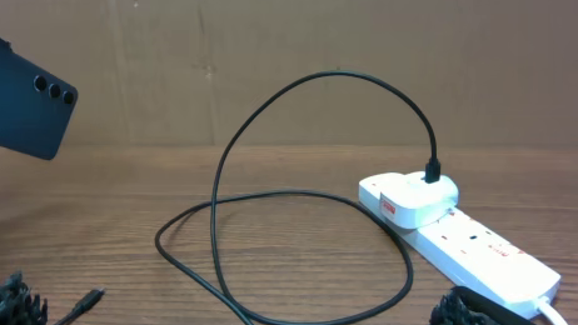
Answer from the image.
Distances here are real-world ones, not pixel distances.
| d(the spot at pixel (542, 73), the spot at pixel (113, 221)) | 23.2 inches |
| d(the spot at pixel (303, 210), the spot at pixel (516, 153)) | 13.0 inches |
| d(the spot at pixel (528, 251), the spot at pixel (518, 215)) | 2.5 inches |
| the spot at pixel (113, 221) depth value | 18.1 inches |
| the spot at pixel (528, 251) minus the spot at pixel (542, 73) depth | -6.8 inches |
